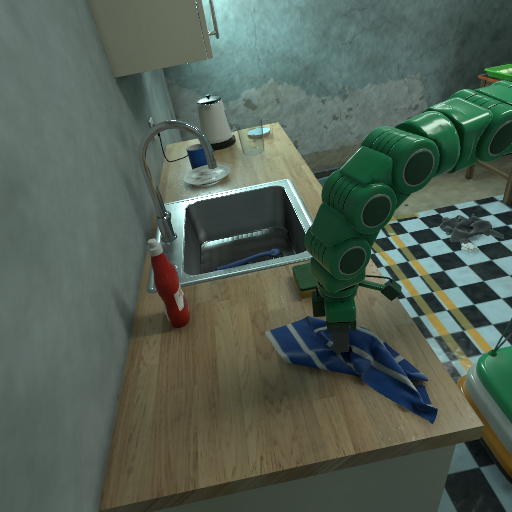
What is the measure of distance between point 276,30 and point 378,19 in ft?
2.321

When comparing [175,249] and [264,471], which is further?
[175,249]

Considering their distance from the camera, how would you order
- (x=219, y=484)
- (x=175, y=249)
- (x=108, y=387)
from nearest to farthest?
(x=219, y=484), (x=108, y=387), (x=175, y=249)

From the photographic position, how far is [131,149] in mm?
1278

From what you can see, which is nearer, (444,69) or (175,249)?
(175,249)

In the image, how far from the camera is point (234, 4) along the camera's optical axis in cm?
244.0

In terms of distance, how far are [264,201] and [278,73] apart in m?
1.655

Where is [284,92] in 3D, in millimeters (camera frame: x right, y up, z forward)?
(208, 1194, 2779)

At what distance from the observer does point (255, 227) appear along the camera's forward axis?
151.2cm

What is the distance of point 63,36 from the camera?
869 mm

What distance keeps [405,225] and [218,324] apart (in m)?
2.169

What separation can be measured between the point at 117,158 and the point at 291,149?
85.9 centimetres

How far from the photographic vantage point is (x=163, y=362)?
0.814m

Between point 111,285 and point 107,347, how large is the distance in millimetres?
149

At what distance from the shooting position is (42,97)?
27.51 inches

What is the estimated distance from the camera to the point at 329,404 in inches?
26.54

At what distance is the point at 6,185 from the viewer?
53.1cm

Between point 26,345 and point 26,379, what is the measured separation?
4.4cm

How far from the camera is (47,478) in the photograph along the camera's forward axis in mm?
487

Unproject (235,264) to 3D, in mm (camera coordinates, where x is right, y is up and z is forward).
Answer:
(-71, -30, 1320)

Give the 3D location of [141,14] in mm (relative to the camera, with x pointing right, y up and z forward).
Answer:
(-347, 731, 1152)

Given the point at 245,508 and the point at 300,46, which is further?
the point at 300,46

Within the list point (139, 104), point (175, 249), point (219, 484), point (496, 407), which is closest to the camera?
point (219, 484)
